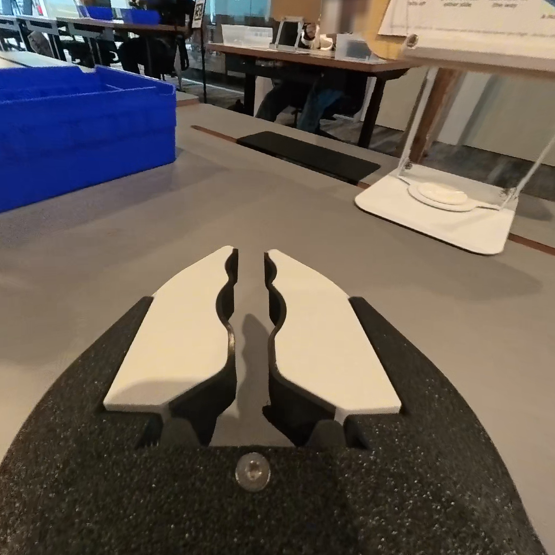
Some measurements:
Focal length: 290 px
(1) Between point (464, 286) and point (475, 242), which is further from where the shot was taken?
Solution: point (475, 242)
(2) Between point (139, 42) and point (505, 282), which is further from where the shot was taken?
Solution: point (139, 42)
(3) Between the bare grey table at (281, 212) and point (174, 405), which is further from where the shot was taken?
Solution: the bare grey table at (281, 212)
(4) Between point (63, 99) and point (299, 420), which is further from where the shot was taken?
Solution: point (63, 99)
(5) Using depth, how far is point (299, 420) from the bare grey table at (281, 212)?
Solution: 30.0 centimeters
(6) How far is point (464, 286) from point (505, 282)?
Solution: 4.5 centimeters
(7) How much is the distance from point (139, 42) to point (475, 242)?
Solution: 376.9 centimeters
